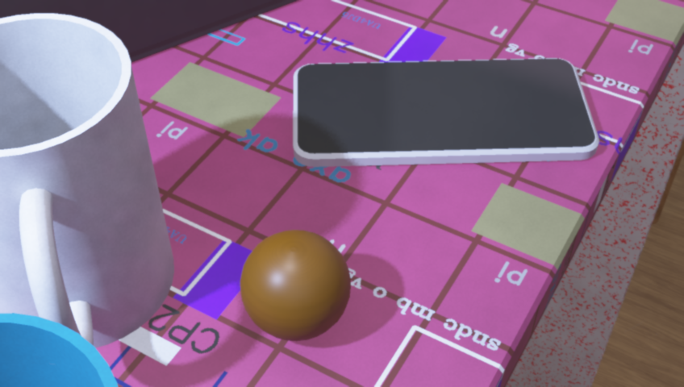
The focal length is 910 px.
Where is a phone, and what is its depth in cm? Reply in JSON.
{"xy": [440, 113], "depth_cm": 43.9}
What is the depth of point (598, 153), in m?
0.43
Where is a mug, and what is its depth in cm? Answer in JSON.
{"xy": [77, 182], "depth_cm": 29.7}
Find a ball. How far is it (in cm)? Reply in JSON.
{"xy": [295, 285], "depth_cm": 33.1}
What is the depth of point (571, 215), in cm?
40.5
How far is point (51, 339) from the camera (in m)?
0.23
